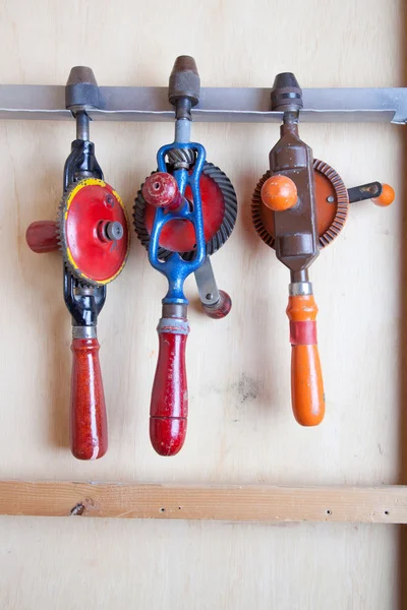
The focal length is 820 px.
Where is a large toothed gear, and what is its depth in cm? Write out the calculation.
Position in the image: (93, 232)
Edge pixels: (88, 178), (99, 285)
Size in pixels = √((99 - 88)² + (285 - 178)²) = 108 px
Physical size ≈ 8.0 cm
Distance = focal length × physical size / size in pixels = 820 × 8.0 / 108 = 60.7 cm
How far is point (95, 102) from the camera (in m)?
0.635
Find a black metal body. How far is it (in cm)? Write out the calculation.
Position in the image: (75, 172)
Edge pixels: (81, 66), (81, 324)
Size in pixels = 324 - 66 = 258 px
Physical size ≈ 19.7 cm
Distance = focal length × physical size / size in pixels = 820 × 19.7 / 258 = 62.6 cm
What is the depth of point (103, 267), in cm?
62.4
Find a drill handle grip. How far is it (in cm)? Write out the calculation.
Position in the image: (170, 388)
Edge pixels: (166, 454), (173, 318)
Size in pixels = √((173 - 166)² + (454 - 318)²) = 136 px
Physical size ≈ 9.9 cm
Distance = focal length × physical size / size in pixels = 820 × 9.9 / 136 = 59.7 cm
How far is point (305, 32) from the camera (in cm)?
67.6
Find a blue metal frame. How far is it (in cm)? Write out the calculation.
Position in the image: (193, 216)
Edge pixels: (173, 301), (189, 142)
Size in pixels = √((189 - 173)² + (301 - 142)²) = 160 px
Physical size ≈ 11.8 cm
Distance = focal length × physical size / size in pixels = 820 × 11.8 / 160 = 60.5 cm
